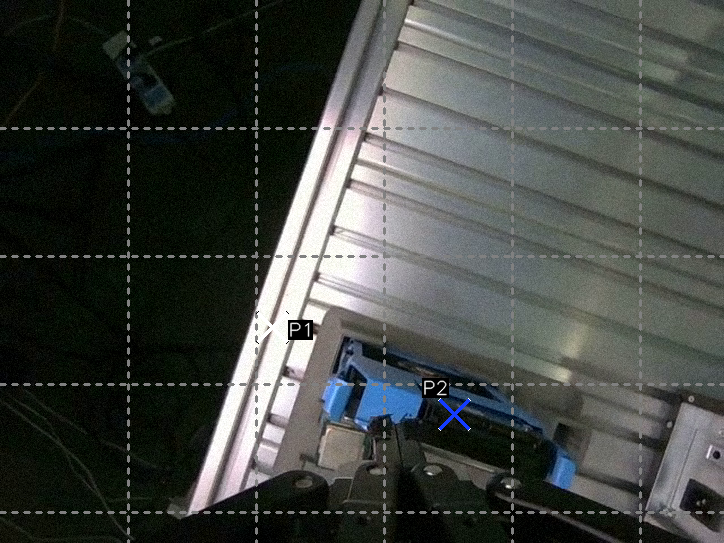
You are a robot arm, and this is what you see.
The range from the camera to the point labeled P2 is 20.5 centimetres.
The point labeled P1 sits 35.8 centimetres from the camera.
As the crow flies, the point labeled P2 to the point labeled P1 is 19.2 centimetres.
